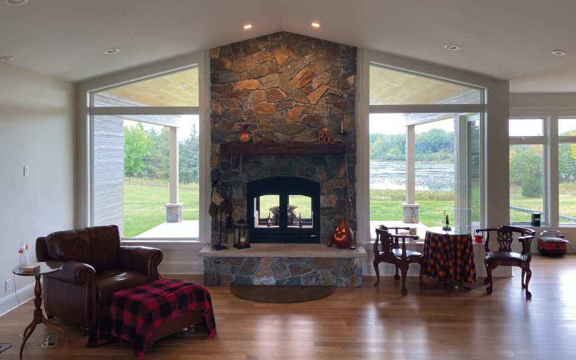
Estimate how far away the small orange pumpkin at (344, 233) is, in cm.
555.5
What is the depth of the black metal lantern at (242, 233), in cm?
568.0
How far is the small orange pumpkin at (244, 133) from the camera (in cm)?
569.9
